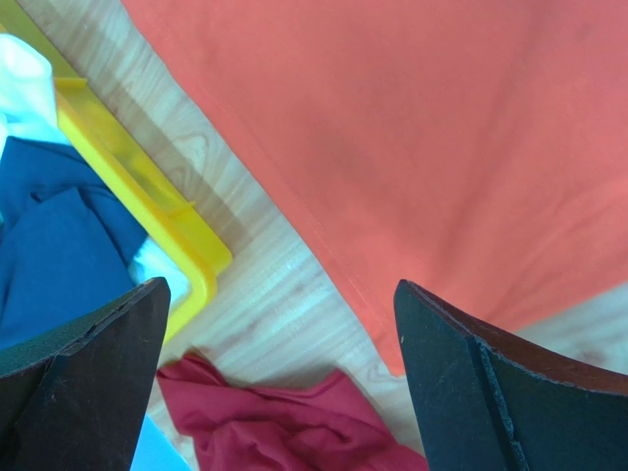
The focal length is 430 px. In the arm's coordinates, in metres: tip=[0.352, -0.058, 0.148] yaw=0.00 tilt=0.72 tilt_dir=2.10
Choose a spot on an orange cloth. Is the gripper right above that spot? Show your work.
Orange cloth: at (459, 133)
Going straight down, the gripper lands at: (371, 216)
Error right in the picture ≈ 0.046 m
Error up in the picture ≈ 0.053 m
Picture right, in the arm's axes = (cos(yaw), sin(yaw)) = (cos(0.00), sin(0.00)) = (1.000, 0.000)
Picture up, in the arm's axes = (-sin(yaw), cos(yaw)) = (0.000, 1.000)
Move = error right × picture right + error up × picture up = 0.046 × (1.000, 0.000) + 0.053 × (0.000, 1.000) = (0.046, 0.053) m
Target = tip + move = (0.352, -0.058) + (0.046, 0.053) = (0.398, -0.005) m
Distance to move = √(0.046² + 0.053²) = 0.070 m
Lined up (within 0.02 m)? 0.070 ≥ 0.02, so no
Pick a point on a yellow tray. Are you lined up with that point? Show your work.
Yellow tray: at (99, 136)
Going straight down, the gripper lands at: (371, 216)
Error right in the picture ≈ -0.182 m
Error up in the picture ≈ 0.048 m
Picture right, in the arm's axes = (cos(yaw), sin(yaw)) = (cos(0.00), sin(0.00)) = (1.000, 0.000)
Picture up, in the arm's axes = (-sin(yaw), cos(yaw)) = (0.000, 1.000)
Move = error right × picture right + error up × picture up = -0.182 × (1.000, 0.000) + 0.048 × (0.000, 1.000) = (-0.182, 0.048) m
Target = tip + move = (0.352, -0.058) + (-0.182, 0.048) = (0.170, -0.010) m
Distance to move = √((-0.182)² + 0.048²) = 0.188 m
Lined up (within 0.02 m)? 0.188 ≥ 0.02, so no
